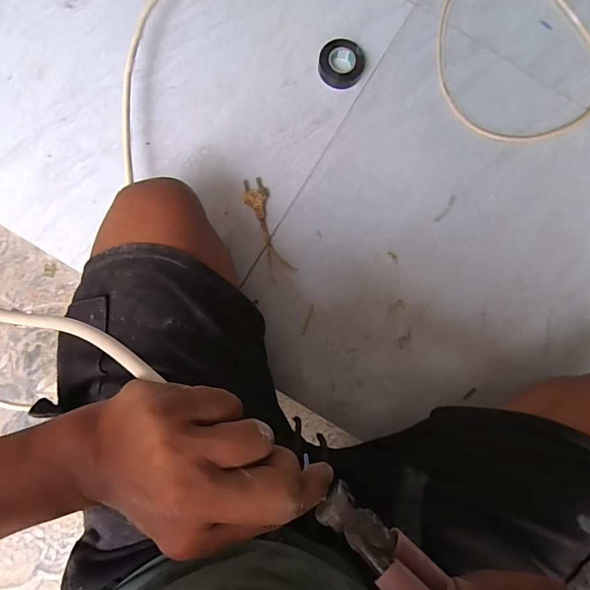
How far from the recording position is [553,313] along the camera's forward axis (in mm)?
553

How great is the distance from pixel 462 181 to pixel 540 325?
233mm

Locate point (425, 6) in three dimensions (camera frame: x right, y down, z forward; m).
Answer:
(0.200, -0.443, 0.604)

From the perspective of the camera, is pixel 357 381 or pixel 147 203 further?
pixel 357 381

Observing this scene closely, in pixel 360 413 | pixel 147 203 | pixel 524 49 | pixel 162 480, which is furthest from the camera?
pixel 524 49

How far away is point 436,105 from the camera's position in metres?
0.57

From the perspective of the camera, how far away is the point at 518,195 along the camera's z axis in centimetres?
56.9

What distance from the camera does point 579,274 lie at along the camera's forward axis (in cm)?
56.3

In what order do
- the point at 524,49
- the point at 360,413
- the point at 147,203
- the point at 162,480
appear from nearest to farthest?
the point at 162,480, the point at 147,203, the point at 360,413, the point at 524,49

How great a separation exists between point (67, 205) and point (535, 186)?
665 mm

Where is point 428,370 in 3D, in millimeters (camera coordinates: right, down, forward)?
(187, 105, 546)

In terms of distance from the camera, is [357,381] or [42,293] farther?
[42,293]

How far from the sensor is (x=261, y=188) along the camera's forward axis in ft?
1.78

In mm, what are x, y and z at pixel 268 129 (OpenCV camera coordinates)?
(-38, -238, 565)

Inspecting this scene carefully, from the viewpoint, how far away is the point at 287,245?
548mm

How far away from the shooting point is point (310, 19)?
0.59 metres

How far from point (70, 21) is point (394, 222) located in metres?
0.54

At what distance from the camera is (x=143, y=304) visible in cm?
36.1

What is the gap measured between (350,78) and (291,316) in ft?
1.18

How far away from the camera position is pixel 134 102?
55.2 cm

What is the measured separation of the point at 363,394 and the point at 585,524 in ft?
0.85

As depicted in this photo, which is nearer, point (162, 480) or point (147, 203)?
point (162, 480)

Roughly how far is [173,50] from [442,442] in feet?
2.07
